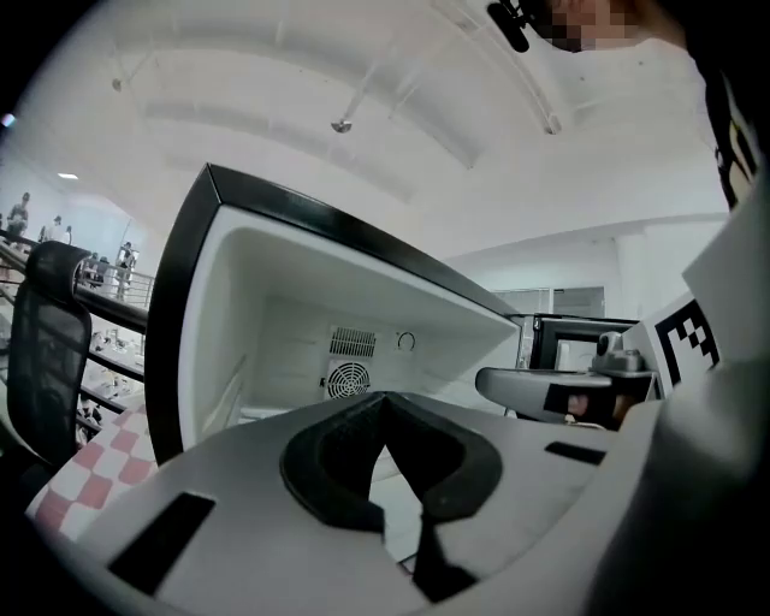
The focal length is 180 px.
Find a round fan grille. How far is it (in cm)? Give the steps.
Position in the image: (350, 379)
Endpoints: (326, 383), (369, 374)
Span in the image = √((369 - 326)² + (383 - 374)²) = 44 px
Actual span ≈ 7.7 cm
Distance from the camera = focal length × actual span / span in the image = 180 × 7.7 / 44 = 31.5 cm
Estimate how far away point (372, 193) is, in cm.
243.4
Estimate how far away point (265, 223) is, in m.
0.07
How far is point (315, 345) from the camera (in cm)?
28.2
